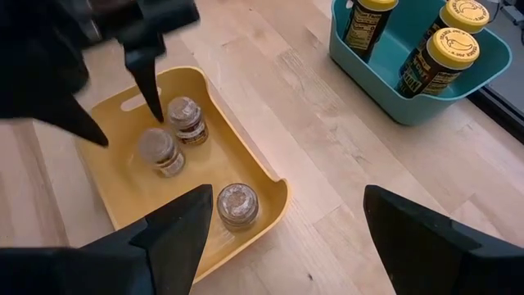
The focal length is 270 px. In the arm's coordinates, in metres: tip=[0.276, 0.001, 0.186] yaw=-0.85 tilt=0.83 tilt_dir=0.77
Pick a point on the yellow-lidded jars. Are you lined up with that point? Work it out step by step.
Yellow-lidded jars: pixel (443, 61)
Going straight down, the gripper lands at: (283, 250)
Error right in the picture ≈ 0.170 m
Error up in the picture ≈ 0.173 m
Picture right, in the arm's axes = (cos(yaw), sin(yaw)) = (cos(-0.85), sin(-0.85)) = (0.660, -0.751)
Picture up, in the arm's axes = (-sin(yaw), cos(yaw)) = (0.751, 0.660)
Move = error right × picture right + error up × picture up = 0.170 × (0.660, -0.751) + 0.173 × (0.751, 0.660) = (0.242, -0.013) m
Target = tip + move = (0.276, 0.001) + (0.242, -0.013) = (0.518, -0.012) m
Distance to move = √(0.242² + (-0.013)²) = 0.242 m
Lined up (within 0.02 m)? 0.242 ≥ 0.02, so no
